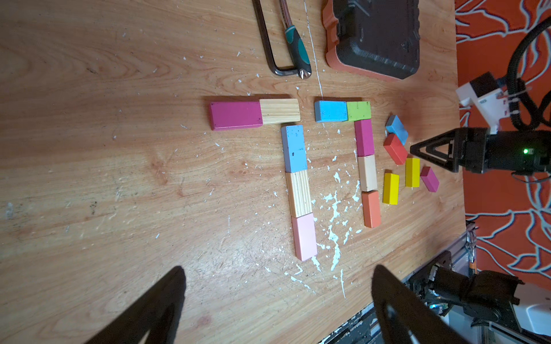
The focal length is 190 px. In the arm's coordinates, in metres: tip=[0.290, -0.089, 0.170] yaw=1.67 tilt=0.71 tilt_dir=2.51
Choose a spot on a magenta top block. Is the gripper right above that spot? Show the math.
Magenta top block: pixel (236, 115)
Where the gripper would land: (213, 217)
Gap right in the picture ≈ 0.021 m
Gap up in the picture ≈ 0.111 m
Picture right, in the arm's axes = (cos(yaw), sin(yaw)) = (cos(1.67), sin(1.67)) = (-0.099, 0.995)
Picture up, in the arm's axes = (-sin(yaw), cos(yaw)) = (-0.995, -0.099)
Move = gap right × picture right + gap up × picture up = 0.021 × (-0.099, 0.995) + 0.111 × (-0.995, -0.099) = (-0.113, 0.010) m
Target = tip + move = (0.290, -0.089) + (-0.113, 0.010) = (0.177, -0.079) m
Distance to move = √((-0.113)² + 0.010²) = 0.113 m
Lined up (within 0.02 m)? 0.113 ≥ 0.02, so no
